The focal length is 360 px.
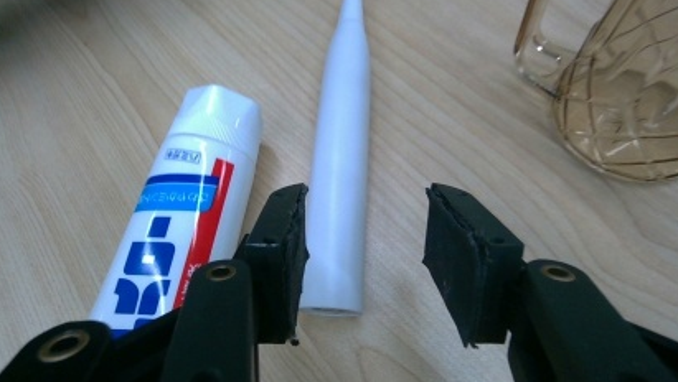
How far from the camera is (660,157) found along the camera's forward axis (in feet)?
0.469

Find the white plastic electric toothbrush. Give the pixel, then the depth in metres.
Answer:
(342, 147), 0.153 metres

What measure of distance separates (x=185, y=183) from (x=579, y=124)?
166 millimetres

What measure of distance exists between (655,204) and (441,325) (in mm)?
108

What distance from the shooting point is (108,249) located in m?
0.161

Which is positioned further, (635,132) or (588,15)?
(588,15)

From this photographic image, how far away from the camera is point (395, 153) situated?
0.568 ft

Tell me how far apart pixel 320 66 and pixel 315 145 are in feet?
0.216

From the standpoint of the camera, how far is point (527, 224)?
0.154m

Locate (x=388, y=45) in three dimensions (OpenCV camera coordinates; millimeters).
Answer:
(28, -84, 205)

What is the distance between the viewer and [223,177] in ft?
0.450

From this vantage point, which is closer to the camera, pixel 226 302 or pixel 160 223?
pixel 226 302

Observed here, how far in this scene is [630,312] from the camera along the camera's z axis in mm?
137

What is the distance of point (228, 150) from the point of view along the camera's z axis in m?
0.141

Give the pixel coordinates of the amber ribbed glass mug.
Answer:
(624, 91)

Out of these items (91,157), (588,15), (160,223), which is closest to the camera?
(160,223)

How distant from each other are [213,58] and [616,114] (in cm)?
20.1

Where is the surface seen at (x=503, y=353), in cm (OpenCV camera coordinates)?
(6.1, 6.0, 13.3)

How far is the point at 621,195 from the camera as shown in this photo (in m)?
0.157
